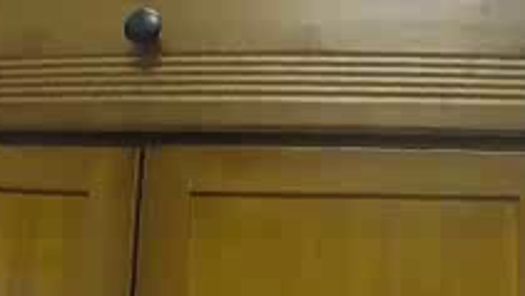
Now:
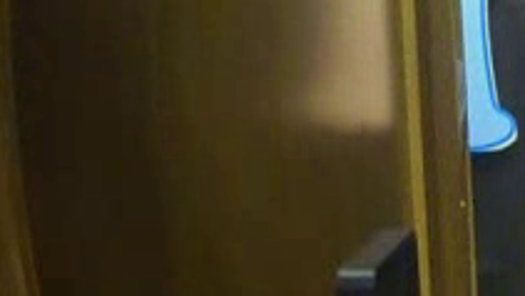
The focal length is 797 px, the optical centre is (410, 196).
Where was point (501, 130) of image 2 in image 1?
out of view
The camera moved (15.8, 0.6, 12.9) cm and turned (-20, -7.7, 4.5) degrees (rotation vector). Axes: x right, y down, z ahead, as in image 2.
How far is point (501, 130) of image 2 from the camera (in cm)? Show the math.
In image 1: out of view, so can't triangulate
Depth by eye ≈ 100.5 cm
